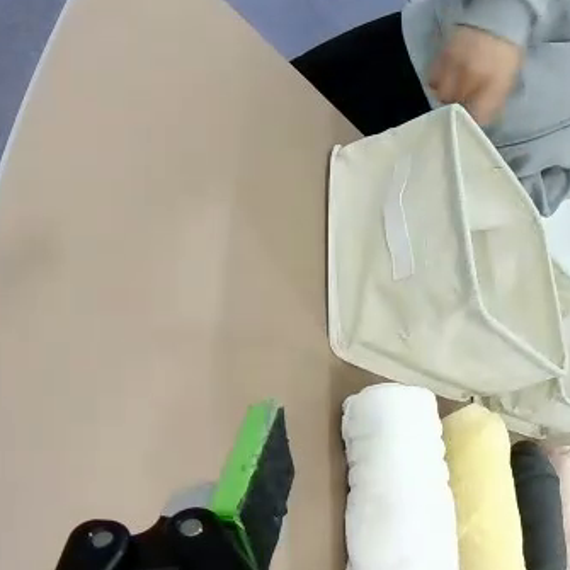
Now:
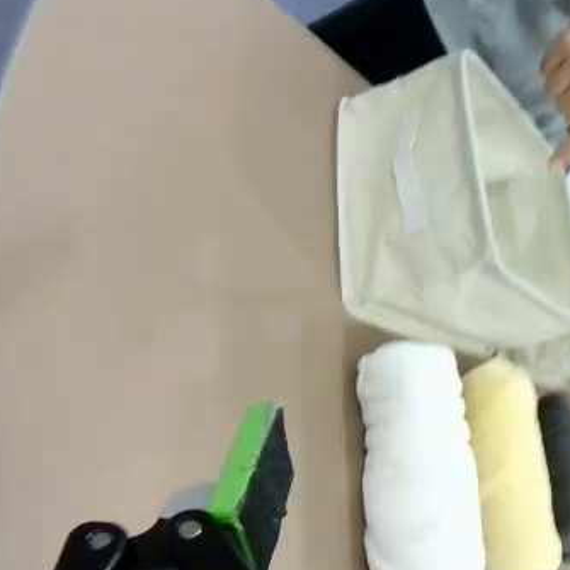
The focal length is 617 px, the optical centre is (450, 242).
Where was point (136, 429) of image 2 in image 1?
[134, 456]
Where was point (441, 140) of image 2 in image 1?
[430, 190]
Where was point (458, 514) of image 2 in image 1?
[438, 550]
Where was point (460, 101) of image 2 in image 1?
[449, 153]
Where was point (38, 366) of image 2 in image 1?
[43, 389]
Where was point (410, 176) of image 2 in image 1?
[400, 224]
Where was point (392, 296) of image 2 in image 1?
[378, 339]
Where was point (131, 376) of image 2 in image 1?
[131, 404]
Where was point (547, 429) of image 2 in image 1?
[519, 475]
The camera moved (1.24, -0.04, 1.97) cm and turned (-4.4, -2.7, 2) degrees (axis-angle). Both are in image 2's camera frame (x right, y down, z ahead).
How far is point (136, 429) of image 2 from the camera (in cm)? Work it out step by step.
Match in image 1: (134, 456)
Lens distortion: too large to triangulate
Depth ≈ 29.3 cm
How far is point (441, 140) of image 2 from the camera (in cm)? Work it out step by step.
Match in image 1: (430, 190)
Lens distortion: small
With the camera's turn undone = (430, 190) rotated by (4.4, 2.7, -2) degrees = (456, 142)
Shift in x = 456 − 441 = 15 px
Pixels from centre = 456 − 450 = 6 px
Depth = (focal length × move right − pixels from centre × move ahead) / shift = (617 × 1.24 − 6 × 1.97) / 15 = (765.08 − 11.82) / 15 = 753.26 / 15 = 50.2 cm
